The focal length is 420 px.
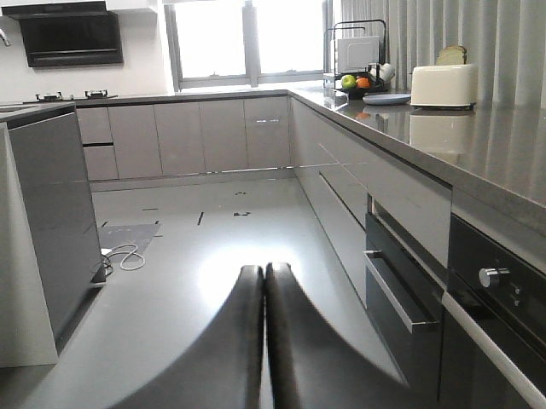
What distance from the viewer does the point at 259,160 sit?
3.930 metres

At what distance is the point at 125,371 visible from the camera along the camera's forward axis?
4.854 feet

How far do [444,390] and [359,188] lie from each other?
0.758 m

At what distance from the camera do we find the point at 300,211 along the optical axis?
9.893 ft

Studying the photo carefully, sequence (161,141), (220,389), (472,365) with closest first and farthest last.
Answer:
(220,389)
(472,365)
(161,141)

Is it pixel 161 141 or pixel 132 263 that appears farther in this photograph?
pixel 161 141

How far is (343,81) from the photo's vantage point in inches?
88.05

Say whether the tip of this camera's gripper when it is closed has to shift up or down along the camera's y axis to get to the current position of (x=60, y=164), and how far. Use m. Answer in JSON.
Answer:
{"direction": "up", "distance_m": 0.117}

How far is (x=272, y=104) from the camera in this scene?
379.0 cm

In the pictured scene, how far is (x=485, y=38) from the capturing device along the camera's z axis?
174.2 centimetres

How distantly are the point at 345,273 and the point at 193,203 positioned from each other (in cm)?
164.5

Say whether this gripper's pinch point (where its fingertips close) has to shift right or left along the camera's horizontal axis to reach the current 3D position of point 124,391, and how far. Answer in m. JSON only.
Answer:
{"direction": "left", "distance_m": 0.452}

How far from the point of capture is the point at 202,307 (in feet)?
6.121

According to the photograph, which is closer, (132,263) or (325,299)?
(325,299)

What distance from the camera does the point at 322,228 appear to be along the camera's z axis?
2.664 metres

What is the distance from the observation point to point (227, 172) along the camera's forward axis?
393.0 cm

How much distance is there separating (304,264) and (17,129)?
4.669ft

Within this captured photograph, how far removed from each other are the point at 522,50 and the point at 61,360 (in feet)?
6.588

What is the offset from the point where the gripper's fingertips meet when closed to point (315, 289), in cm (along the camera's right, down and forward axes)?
(24.1, 45.1, 182.8)

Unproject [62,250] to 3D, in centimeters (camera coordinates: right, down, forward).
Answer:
(-81.2, 26.9, 172.9)

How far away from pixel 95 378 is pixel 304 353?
1.633 meters

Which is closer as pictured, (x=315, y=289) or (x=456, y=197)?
(x=456, y=197)

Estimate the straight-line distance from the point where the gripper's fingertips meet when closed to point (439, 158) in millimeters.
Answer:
820

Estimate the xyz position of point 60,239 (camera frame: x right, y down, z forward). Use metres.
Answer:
(-0.813, 0.217, 1.708)

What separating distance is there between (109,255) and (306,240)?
116.1 centimetres

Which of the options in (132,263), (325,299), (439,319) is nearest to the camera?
(439,319)

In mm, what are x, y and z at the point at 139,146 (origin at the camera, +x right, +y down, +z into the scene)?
(-1099, -340, 3775)
